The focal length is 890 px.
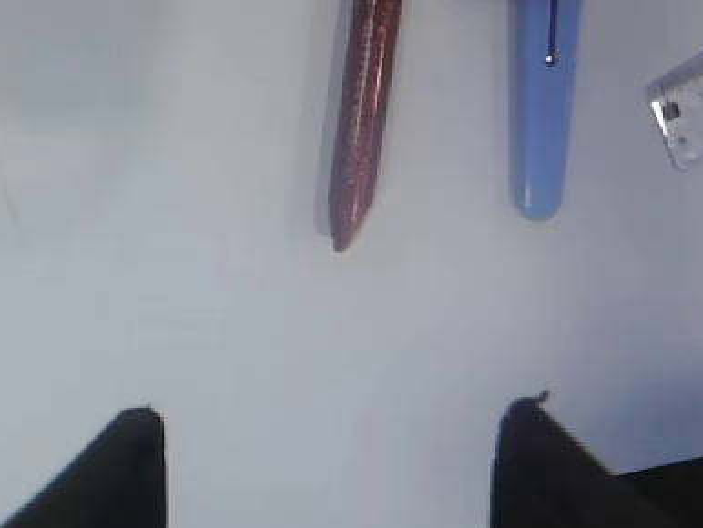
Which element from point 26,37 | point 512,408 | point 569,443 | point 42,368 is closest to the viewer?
point 569,443

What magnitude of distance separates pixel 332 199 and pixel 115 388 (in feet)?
0.298

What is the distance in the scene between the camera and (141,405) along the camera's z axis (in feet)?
0.932

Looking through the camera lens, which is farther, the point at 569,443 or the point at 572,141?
the point at 572,141

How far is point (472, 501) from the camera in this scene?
31.2 cm

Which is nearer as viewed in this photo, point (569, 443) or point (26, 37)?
point (569, 443)

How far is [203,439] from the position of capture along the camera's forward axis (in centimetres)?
29.0

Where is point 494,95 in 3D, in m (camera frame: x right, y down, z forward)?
(0.044, -0.052, 0.278)

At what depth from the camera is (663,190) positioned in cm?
29.5

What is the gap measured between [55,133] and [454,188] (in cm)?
12.2

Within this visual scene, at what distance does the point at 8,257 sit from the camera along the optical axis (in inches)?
10.45

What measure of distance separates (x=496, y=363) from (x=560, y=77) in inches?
3.73

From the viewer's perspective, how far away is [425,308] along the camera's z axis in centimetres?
29.1

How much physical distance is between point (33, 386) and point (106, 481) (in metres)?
0.196

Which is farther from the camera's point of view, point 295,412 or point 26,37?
point 295,412

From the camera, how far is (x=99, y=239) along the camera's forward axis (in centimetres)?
26.8

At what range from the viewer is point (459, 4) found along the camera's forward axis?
269 mm

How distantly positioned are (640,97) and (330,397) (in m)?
0.137

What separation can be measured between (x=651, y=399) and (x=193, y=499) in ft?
0.518

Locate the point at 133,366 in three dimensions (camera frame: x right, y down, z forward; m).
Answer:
(-0.068, 0.032, 0.280)

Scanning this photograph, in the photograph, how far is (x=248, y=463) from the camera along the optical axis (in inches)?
11.61

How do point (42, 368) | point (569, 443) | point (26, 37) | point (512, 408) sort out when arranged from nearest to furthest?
1. point (569, 443)
2. point (26, 37)
3. point (42, 368)
4. point (512, 408)

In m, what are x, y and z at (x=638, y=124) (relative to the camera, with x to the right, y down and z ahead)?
(0.091, -0.044, 0.288)
